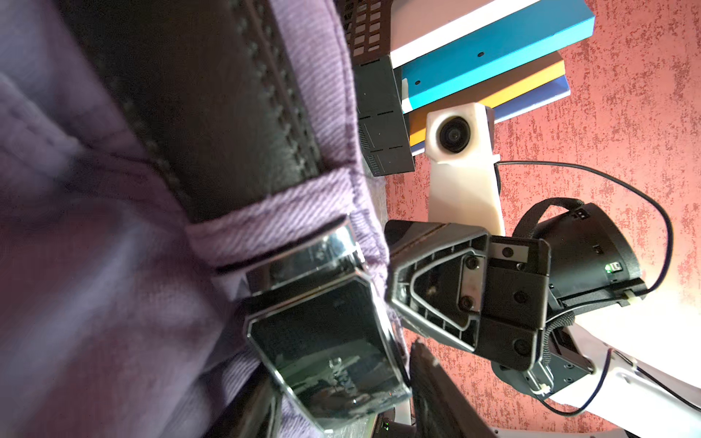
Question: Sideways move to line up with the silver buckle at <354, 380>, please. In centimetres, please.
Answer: 0.2 right

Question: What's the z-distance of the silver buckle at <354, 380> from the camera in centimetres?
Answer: 8.0

